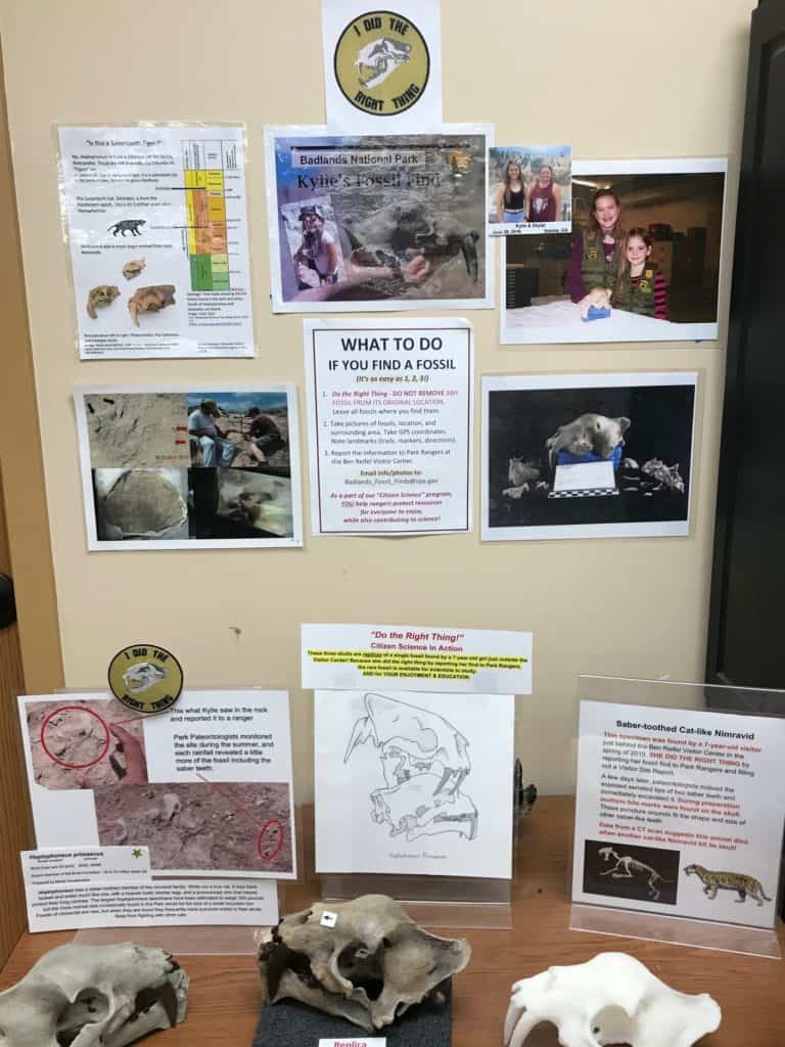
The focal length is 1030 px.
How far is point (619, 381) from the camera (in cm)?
122.2
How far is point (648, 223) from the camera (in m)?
1.182
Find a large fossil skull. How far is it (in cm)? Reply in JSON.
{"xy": [359, 961], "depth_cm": 104.6}
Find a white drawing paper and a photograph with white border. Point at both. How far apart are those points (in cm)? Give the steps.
White drawing paper: at (413, 782), depth ≈ 116.8 cm
Photograph with white border: at (622, 259), depth ≈ 119.1 cm
Gap across the image ≈ 64.4 cm
Depth gap = 119.1 − 116.8 = 2.3 cm
Distance = √(gap across the image² + depth gap²) = √(64.4² + 2.3²) = 64.4 cm
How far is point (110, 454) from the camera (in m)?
1.227
